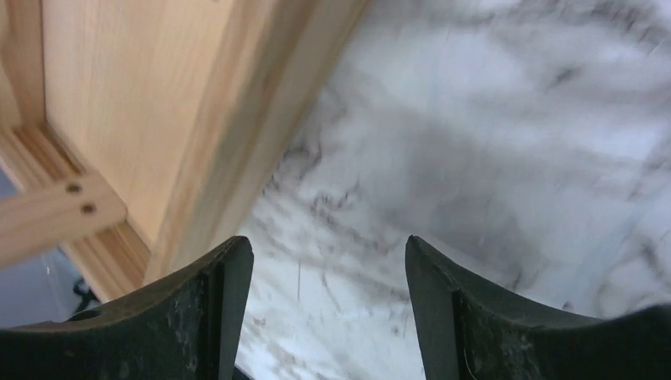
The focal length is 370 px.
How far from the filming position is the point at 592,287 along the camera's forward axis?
13.0 centimetres

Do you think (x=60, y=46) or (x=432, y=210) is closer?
(x=432, y=210)

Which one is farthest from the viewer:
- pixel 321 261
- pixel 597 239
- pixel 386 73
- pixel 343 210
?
pixel 321 261

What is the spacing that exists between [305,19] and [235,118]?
0.040m

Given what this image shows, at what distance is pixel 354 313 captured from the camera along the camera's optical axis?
0.677 feet

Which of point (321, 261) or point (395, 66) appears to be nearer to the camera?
point (395, 66)

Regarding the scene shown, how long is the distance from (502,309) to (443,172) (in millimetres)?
80

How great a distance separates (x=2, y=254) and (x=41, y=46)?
0.162 meters

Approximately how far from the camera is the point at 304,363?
25.4 centimetres

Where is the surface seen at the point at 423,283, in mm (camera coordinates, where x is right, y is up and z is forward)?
(29, -30, 118)

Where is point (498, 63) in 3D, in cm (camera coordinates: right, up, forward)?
(5.5, 4.3, 12.2)

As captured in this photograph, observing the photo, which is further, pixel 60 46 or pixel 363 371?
pixel 60 46

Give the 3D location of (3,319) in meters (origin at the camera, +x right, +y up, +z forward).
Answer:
(-0.469, -0.183, 0.516)

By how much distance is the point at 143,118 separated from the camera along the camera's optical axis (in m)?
0.247

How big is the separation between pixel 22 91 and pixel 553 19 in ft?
1.228

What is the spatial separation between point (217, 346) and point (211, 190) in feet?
0.216

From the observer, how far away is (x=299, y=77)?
0.469 feet

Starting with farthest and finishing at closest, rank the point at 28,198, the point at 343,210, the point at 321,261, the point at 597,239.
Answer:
the point at 28,198
the point at 321,261
the point at 343,210
the point at 597,239

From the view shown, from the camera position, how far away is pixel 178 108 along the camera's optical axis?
22.3 cm

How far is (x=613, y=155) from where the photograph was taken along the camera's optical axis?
4.46 inches

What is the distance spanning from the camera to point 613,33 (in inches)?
4.08

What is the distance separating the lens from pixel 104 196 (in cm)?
30.0

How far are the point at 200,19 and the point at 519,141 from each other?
16.1 centimetres
